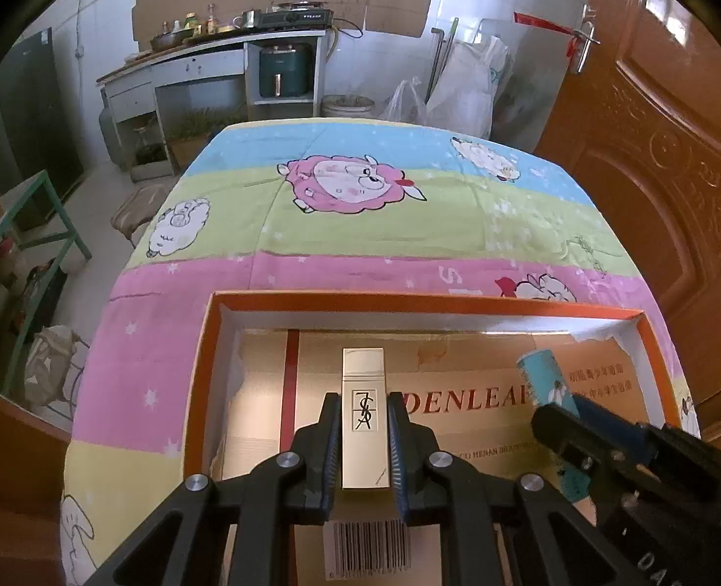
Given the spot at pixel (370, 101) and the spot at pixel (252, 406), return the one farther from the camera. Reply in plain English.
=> Of the spot at pixel (370, 101) and the spot at pixel (252, 406), the camera is farther from the spot at pixel (370, 101).
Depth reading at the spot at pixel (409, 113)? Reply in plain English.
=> From where the picture was taken, the spot at pixel (409, 113) is about 957 mm away.
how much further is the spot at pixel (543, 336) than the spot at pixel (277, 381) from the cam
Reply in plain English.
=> Relative to the camera, the spot at pixel (543, 336) is deeper than the spot at pixel (277, 381) by 30 mm.
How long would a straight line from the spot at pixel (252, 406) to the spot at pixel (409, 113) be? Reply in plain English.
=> A string stretched from the spot at pixel (252, 406) to the spot at pixel (409, 113) would measure 1116 mm.
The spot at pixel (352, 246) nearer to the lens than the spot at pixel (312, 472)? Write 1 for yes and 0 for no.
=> 0
